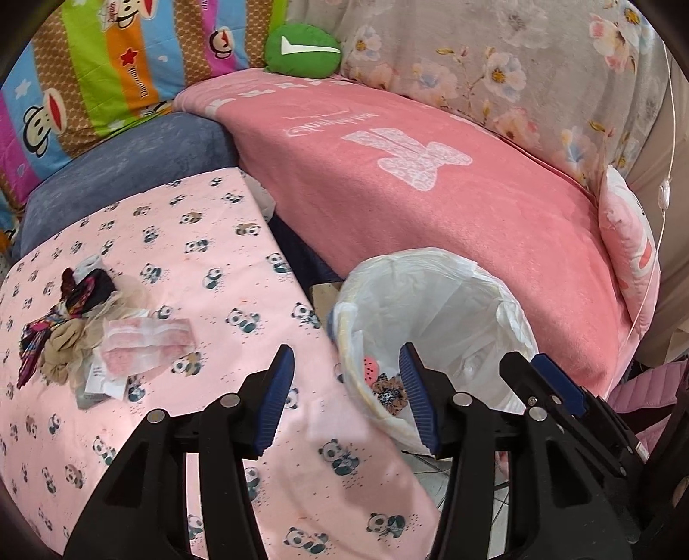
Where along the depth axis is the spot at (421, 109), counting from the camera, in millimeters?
754 mm from the camera.
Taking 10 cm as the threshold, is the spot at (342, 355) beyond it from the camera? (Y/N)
Y
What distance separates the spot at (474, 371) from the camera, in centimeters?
Approximately 35.5 cm.
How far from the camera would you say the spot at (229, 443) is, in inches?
Around 2.4 in.
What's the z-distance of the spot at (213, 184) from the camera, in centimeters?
Estimated at 41.3 cm.
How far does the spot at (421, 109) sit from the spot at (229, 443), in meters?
~0.987 m
